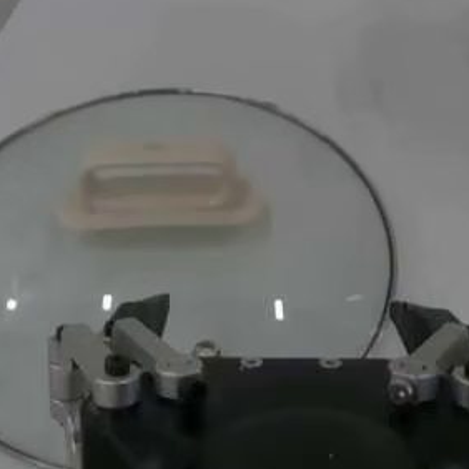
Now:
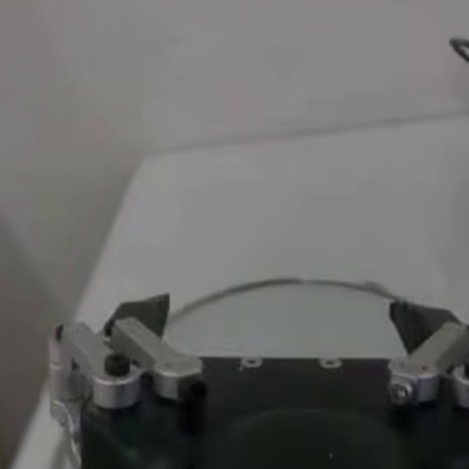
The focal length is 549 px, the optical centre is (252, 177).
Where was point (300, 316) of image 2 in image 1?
[191, 127]
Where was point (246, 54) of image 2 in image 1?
out of view
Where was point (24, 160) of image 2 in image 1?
out of view
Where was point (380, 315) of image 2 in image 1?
[269, 132]
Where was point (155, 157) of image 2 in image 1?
out of view
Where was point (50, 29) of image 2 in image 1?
out of view
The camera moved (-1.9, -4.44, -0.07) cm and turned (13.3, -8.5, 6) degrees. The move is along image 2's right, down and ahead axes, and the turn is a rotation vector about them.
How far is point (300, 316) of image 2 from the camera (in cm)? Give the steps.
In image 1: (191, 127)
Lens distortion: small
Corrected for the turn = (191, 127) rotated by (-13.3, 8.5, -6) degrees = (275, 257)
Shift in y = 257 − 316 = -59 px
Pixels from centre = 257 − 177 = 80 px
Depth = (focal length × move down − pixels from centre × move ahead) ÷ shift = (549 × (-4.44) − 80 × (-0.07)) ÷ (-59) = (-2437.56 − (-5.6)) ÷ (-59) = -2431.96 ÷ (-59) = 41.2 cm
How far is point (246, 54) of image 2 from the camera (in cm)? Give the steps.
In image 1: out of view, so can't triangulate
Depth ≈ 63.2 cm
